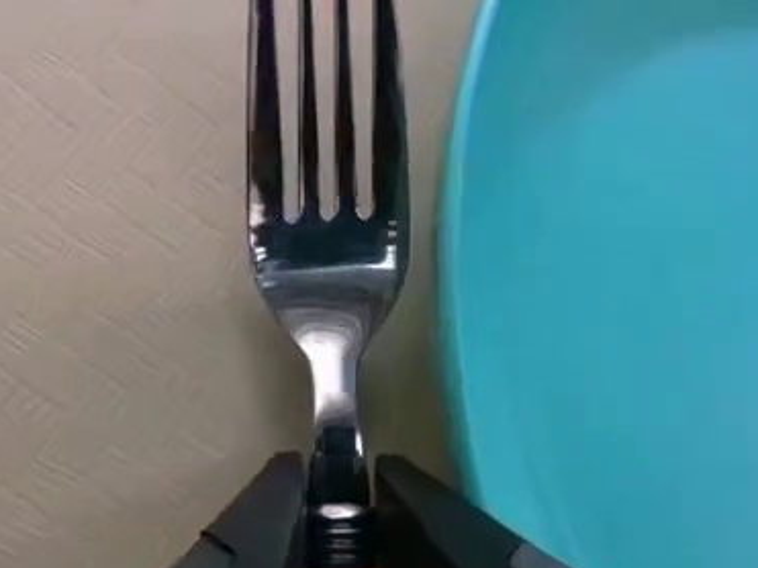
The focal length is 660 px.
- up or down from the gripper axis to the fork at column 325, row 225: Move the gripper up.
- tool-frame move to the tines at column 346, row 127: Left: 0 centimeters, up: 6 centimeters, forward: 1 centimeter.
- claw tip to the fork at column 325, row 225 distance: 4 centimeters.
